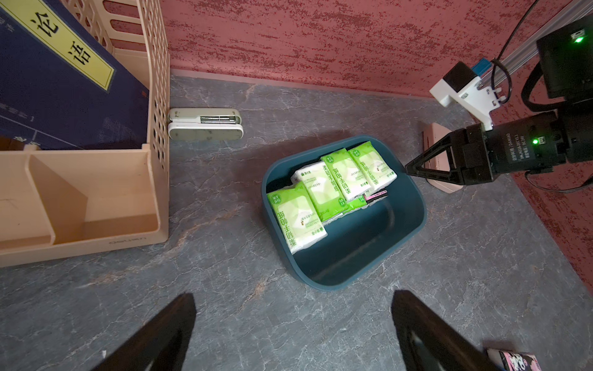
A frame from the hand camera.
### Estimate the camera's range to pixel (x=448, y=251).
388mm

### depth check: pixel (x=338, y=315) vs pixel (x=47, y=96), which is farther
Pixel (x=338, y=315)

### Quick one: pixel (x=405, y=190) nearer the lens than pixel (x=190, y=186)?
Nope

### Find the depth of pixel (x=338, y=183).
299mm

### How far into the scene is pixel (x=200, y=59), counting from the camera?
397mm

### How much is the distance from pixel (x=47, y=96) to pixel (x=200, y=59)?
264mm

